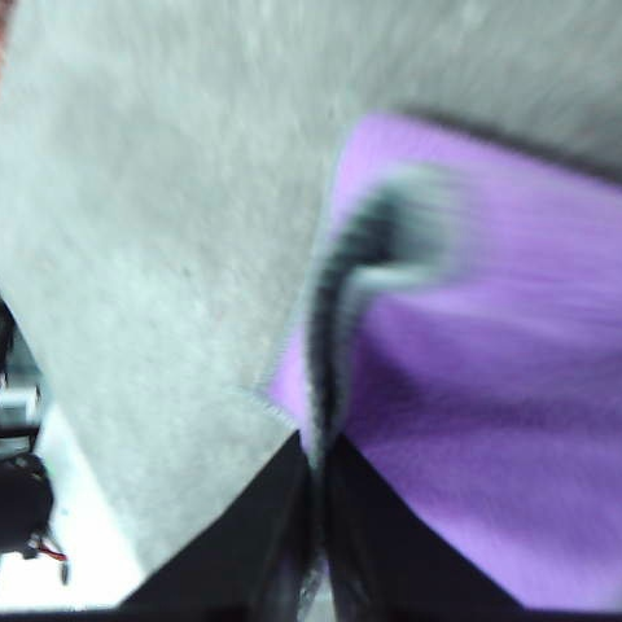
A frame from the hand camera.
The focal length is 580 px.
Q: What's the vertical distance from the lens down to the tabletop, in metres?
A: 0.160 metres
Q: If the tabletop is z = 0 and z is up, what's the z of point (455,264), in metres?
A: 0.019 metres
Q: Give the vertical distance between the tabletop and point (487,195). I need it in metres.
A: 0.017 metres
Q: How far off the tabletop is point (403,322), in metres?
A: 0.023 metres
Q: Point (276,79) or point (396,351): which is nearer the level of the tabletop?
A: Point (276,79)
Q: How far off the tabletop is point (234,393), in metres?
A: 0.000 metres
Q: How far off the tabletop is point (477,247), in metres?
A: 0.017 metres
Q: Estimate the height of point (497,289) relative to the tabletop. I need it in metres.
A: 0.016 metres
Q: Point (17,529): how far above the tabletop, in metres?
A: 0.021 metres
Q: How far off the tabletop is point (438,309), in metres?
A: 0.020 metres
